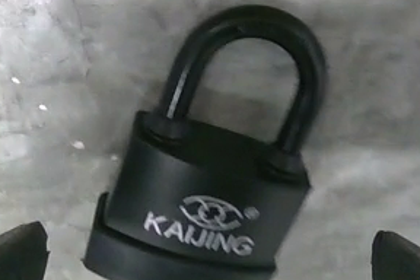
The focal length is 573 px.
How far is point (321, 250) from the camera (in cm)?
20.3
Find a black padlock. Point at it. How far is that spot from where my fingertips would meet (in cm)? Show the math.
Where the fingertips would meet: pixel (207, 239), depth ≈ 14.9 cm
Black padlock: pixel (210, 183), depth ≈ 15.2 cm
Ahead = object depth - fingertip depth = 15.2 - 14.9 = 0.3 cm
Right of the fingertips ≈ 0.1 cm
Down from the fingertips ≈ -1.5 cm
Total distance = sqrt(ahead^2 + right^2 + down^2) = sqrt(0.3^2 + 0.1^2 + (-1.5)^2) = 1.5 cm
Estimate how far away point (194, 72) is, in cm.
14.8
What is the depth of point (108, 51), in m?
0.156
